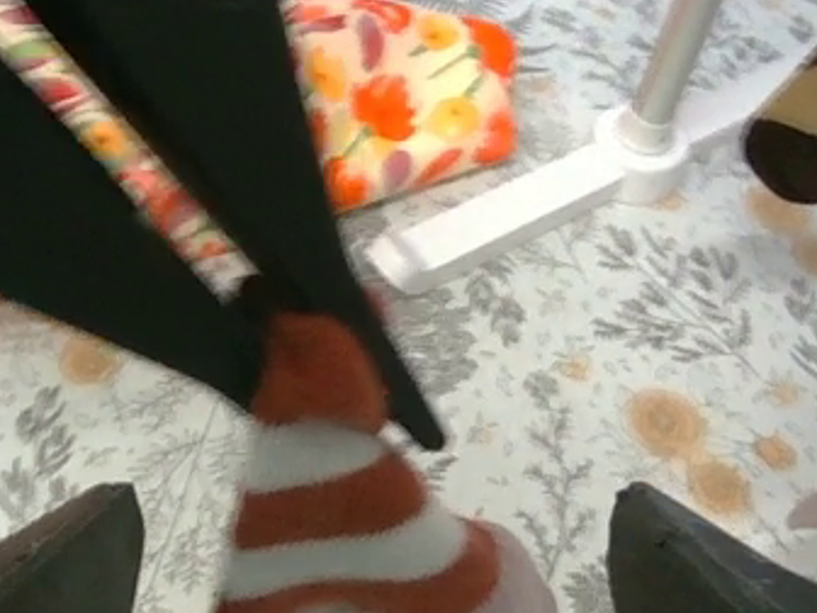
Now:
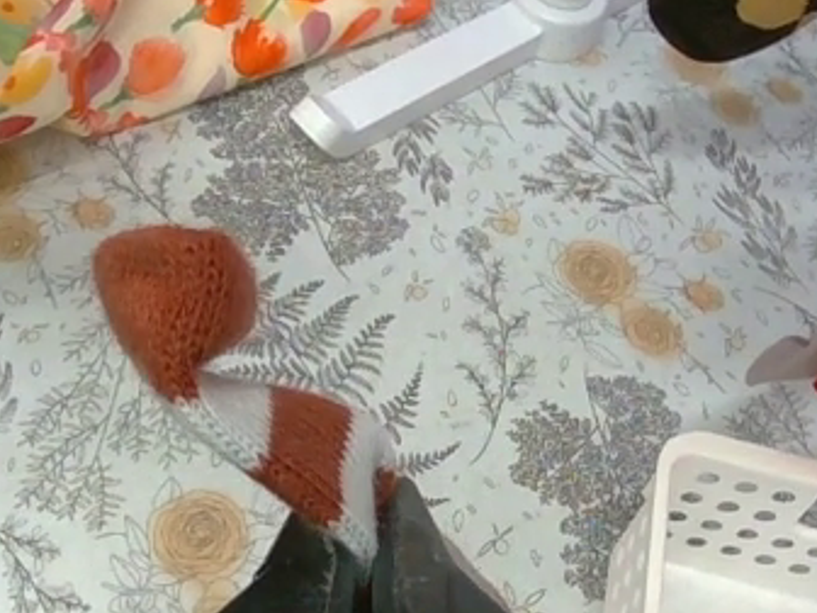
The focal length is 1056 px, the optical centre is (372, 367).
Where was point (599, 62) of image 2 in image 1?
[679, 206]
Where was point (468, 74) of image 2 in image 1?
[547, 214]
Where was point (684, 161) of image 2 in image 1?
[762, 311]
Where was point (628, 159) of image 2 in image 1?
[704, 307]
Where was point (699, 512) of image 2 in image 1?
out of view
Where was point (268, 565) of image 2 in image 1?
on the gripper
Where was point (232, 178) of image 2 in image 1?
hidden
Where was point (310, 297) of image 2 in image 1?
hidden
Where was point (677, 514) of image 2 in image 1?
out of view
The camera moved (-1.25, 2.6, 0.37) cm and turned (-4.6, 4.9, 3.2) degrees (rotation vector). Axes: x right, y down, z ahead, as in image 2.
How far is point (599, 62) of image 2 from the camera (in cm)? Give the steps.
Same point in image 1: (679, 206)
Lens distortion: small
With the camera's turn undone = (679, 206) rotated by (4.6, -4.9, -3.2) degrees = (576, 108)
Parallax in y = 108 − 62 = 46 px
Pixels from centre = 108 − 367 = -259 px
Depth = (focal length × move down − pixels from centre × move ahead) ÷ parallax = (1056 × 2.6 − (-259) × 0.37) ÷ 46 = (2745.6 − (-95.83)) ÷ 46 = 2841.43 ÷ 46 = 61.8 cm
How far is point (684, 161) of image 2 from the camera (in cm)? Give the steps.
Same point in image 1: (762, 311)
Lens distortion: small
With the camera's turn undone = (762, 311) rotated by (4.6, -4.9, -3.2) degrees = (659, 209)
Parallax in y = 209 − 161 = 48 px
Pixels from centre = 209 − 367 = -158 px
Depth = (focal length × move down − pixels from centre × move ahead) ÷ parallax = (1056 × 2.6 − (-158) × 0.37) ÷ 48 = (2745.6 − (-58.46)) ÷ 48 = 2804.06 ÷ 48 = 58.4 cm
